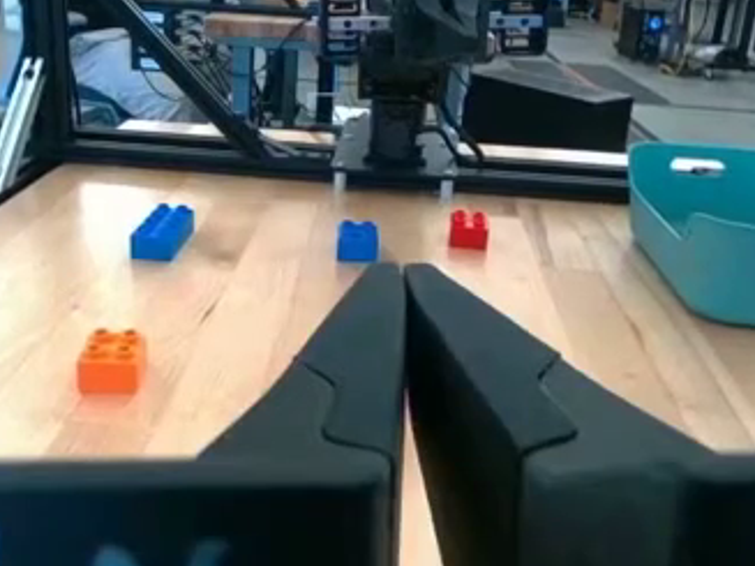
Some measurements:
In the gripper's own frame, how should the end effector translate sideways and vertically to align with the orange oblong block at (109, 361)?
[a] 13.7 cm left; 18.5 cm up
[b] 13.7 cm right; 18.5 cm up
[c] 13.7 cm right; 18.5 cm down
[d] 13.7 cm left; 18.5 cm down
[d] 13.7 cm left; 18.5 cm down
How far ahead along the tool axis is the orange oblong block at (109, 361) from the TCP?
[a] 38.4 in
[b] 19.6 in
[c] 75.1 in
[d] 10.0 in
[d] 10.0 in
